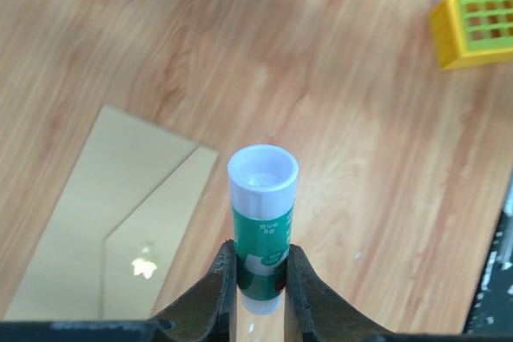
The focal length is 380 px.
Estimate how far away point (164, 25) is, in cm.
34.8
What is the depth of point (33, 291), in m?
0.315
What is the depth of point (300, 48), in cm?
37.2
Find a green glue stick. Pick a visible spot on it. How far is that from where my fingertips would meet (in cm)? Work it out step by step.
Where the fingertips would meet: at (264, 253), depth ≈ 14.9 cm
Green glue stick: at (262, 166), depth ≈ 10.3 cm
Ahead = object depth - fingertip depth = 10.3 - 14.9 = -4.6 cm
Right of the fingertips ≈ 0.0 cm
Down from the fingertips ≈ -2.9 cm
Total distance = √(ahead² + right² + down²) = √((-4.6)² + 0.0² + (-2.9)²) = 5.4 cm
